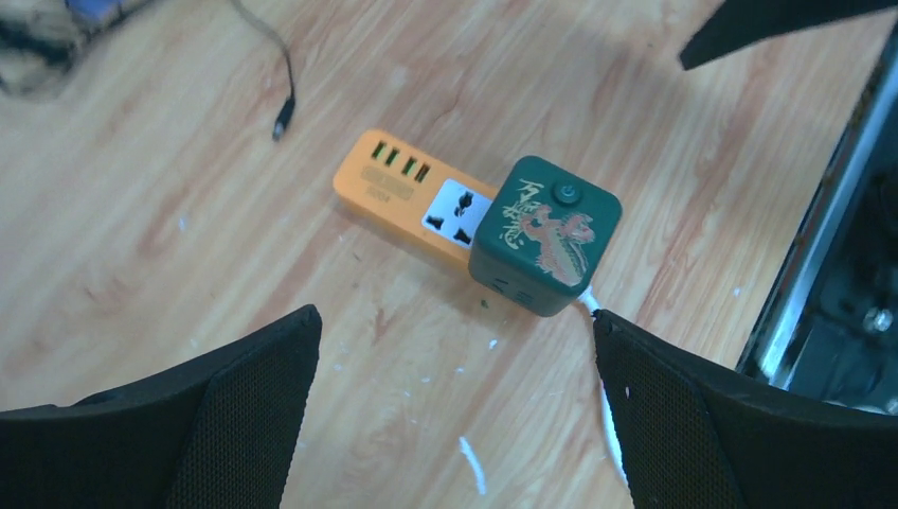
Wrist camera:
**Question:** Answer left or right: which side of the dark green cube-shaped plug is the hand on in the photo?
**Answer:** left

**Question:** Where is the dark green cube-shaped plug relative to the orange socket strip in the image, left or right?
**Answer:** right

